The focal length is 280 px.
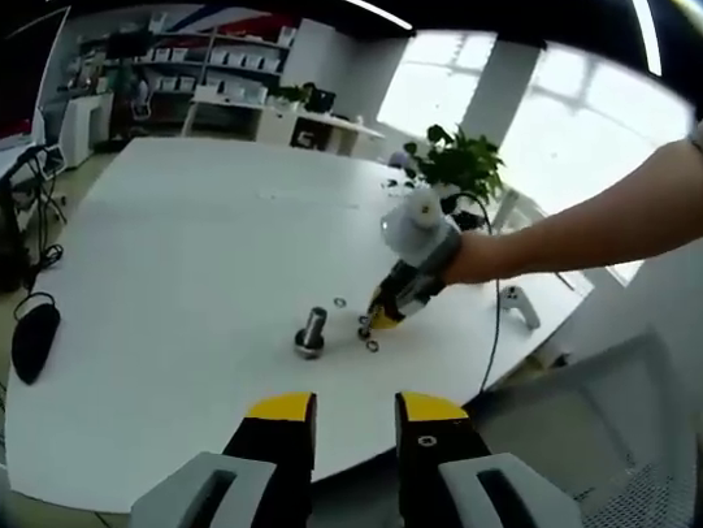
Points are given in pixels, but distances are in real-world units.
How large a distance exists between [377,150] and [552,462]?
384.5cm

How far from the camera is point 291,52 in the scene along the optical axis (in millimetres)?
4072

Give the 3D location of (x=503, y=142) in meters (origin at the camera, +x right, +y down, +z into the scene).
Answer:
(1.641, -1.329, 2.452)

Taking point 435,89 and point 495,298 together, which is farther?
point 435,89

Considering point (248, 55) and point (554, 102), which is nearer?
point (554, 102)

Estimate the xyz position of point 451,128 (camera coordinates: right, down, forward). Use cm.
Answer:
(129.6, -177.5, 311.3)

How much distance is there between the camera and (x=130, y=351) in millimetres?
226

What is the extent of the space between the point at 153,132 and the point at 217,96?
2.182 metres

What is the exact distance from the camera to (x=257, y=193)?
65.3 centimetres

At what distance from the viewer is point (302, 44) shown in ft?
13.277

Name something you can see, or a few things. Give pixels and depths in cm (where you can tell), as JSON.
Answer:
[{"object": "cable", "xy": [495, 328]}, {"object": "potted plant", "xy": [458, 163], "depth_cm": 95.8}, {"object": "stud", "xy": [312, 333], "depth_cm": 30.3}, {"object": "dark computer mouse", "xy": [33, 341]}]

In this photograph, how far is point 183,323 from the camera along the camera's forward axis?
290mm

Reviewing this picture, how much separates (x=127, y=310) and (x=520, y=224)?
5.859ft

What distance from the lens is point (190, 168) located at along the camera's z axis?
0.664m

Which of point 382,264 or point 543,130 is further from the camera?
point 543,130

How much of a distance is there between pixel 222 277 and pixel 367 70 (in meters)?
5.432

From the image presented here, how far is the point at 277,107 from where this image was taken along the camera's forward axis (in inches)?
115.31

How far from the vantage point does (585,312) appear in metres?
1.726
